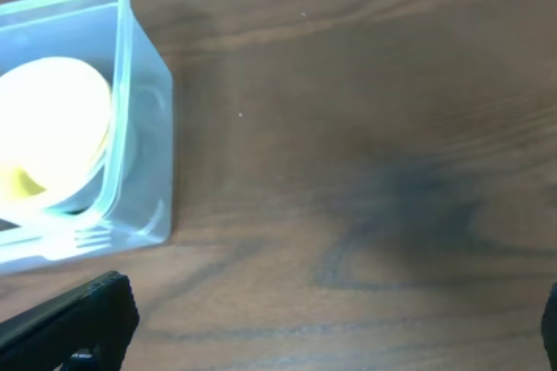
**Question:** Say the move that gets the fingers lined up with the container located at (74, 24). [inches] Use signs: + is right and down.
**Answer:** [-8, -1]

**Question:** Along the gripper's forward direction, how far do the fingertips have left to the container? [inches]
**Answer:** 10

